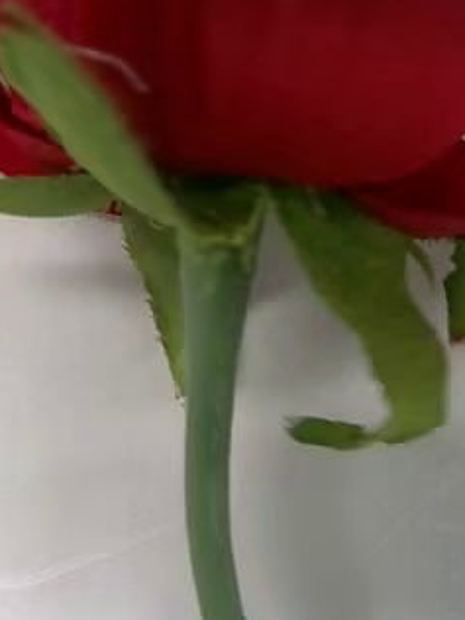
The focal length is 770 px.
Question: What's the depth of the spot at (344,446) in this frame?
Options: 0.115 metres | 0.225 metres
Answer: 0.115 metres

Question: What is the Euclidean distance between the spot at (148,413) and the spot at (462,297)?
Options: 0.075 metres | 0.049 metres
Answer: 0.049 metres

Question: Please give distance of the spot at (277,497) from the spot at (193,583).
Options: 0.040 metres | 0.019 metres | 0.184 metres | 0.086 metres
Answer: 0.019 metres

